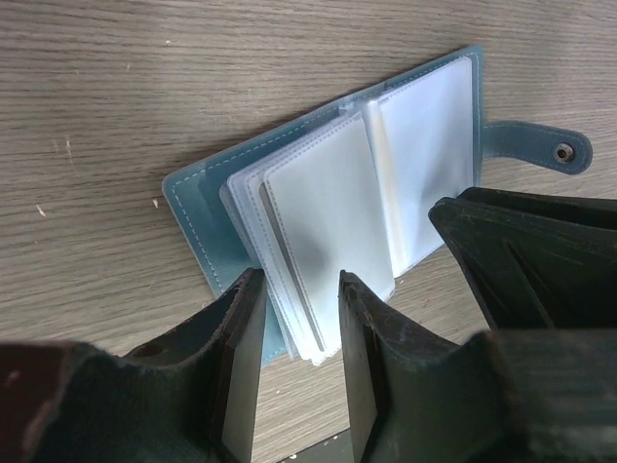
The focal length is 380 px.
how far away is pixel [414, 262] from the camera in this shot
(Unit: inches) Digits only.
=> 8.1
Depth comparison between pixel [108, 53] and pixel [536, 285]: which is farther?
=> pixel [536, 285]
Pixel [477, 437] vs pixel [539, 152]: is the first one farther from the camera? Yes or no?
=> no
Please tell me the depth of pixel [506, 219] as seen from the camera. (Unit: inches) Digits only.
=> 6.2
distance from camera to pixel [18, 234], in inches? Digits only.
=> 4.7
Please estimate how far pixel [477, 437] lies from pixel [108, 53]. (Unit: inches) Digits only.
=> 5.2
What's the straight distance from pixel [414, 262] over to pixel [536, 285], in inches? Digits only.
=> 2.5
